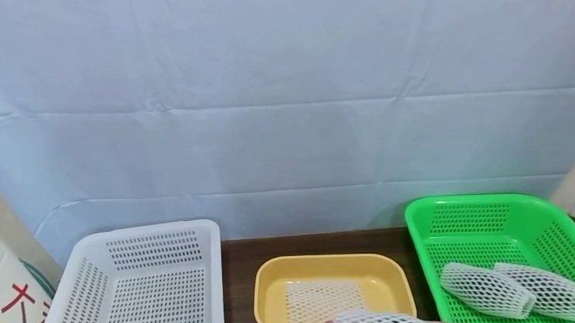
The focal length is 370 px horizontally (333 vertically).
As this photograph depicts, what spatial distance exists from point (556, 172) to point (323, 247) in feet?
1.510

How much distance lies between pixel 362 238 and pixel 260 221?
23.0 centimetres

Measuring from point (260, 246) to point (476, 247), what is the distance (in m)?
0.429

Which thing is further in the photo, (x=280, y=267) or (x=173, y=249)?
(x=173, y=249)

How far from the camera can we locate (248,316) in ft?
2.047

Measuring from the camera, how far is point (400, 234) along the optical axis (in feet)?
2.540

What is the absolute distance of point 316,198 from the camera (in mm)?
716

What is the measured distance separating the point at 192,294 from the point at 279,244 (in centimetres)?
23.2

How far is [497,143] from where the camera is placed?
66.3cm

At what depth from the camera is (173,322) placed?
0.615 metres

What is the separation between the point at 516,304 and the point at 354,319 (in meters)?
0.294

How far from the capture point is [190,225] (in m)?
0.693

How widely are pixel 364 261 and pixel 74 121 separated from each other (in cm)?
54.5

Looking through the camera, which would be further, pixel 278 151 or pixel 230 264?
pixel 230 264

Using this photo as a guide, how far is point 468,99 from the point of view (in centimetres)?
59.6

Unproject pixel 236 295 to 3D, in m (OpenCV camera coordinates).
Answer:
(-0.094, 0.274, 0.656)

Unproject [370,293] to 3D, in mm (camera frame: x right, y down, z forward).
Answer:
(143, 254, 630)

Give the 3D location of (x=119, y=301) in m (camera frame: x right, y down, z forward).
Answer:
(-0.319, 0.295, 0.660)

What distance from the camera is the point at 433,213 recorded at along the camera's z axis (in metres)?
0.727

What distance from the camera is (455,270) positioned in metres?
0.624
